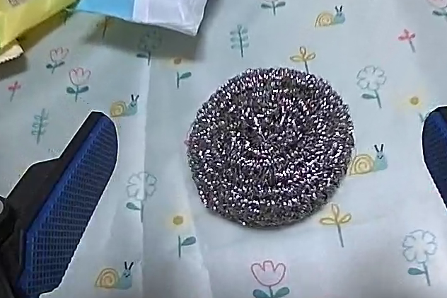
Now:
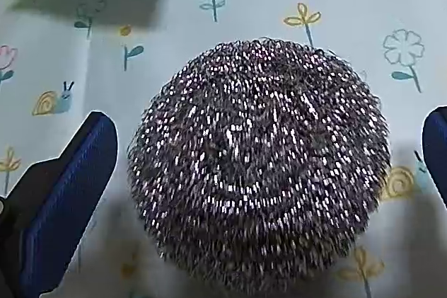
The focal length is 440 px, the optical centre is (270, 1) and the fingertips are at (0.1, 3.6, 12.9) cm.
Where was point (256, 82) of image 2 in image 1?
[272, 93]
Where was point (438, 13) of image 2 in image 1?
[398, 55]
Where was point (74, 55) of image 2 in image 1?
[138, 76]
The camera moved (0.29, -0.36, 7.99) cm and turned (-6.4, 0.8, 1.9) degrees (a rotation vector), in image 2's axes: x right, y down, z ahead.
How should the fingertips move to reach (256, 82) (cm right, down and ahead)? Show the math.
Match in image 1: (272, 93)
Lens distortion: small
Without the rotation = (272, 93) rotated by (6.4, -0.8, -1.9) degrees = (268, 43)
Parallax in y = 43 - 82 = -39 px
Pixels from centre = 43 - 1 = 42 px
Depth = (focal length * move down - pixels from centre * move ahead) / parallax = (440 * (-0.36) - 42 * 7.99) / (-39) = (-158.4 - 335.58) / (-39) = -493.98 / (-39) = 12.7 cm
Right of the camera = (x - centre x) * depth / focal length = (256 - 270) * 12.7 / 440 = -0.4 cm
Down from the camera = (y - centre y) * depth / focal length = (82 - 1) * 12.7 / 440 = 2.3 cm
Offset = (right, down, depth) - fingertips = (-0.4, 2.3, 12.7) - (0.1, 3.6, 12.9) = (-0.5, -1.3, -0.2) cm
Is that point where the fingertips would close? maybe
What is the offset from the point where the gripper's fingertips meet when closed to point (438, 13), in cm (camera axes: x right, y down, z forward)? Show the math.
Match in image 1: (398, 55)
Lens distortion: small
Without the rotation = (398, 55) rotated by (6.4, -0.8, -1.9) degrees = (391, 1)
Parallax in x = 391 - 438 = -47 px
Pixels from centre = 391 - 270 = 121 px
Depth = (focal length * move right - pixels from centre * move ahead) / parallax = (440 * 0.29 - 121 * 7.99) / (-47) = (127.6 - 966.79) / (-47) = -839.19 / (-47) = 17.9 cm
Right of the camera ~ 7.2 cm
Down from the camera ~ 0.5 cm
Offset = (right, down, depth) - fingertips = (7.2, 0.5, 17.9) - (0.1, 3.6, 12.9) = (7.1, -3.1, 5.0) cm
Is that point where the fingertips would close? no
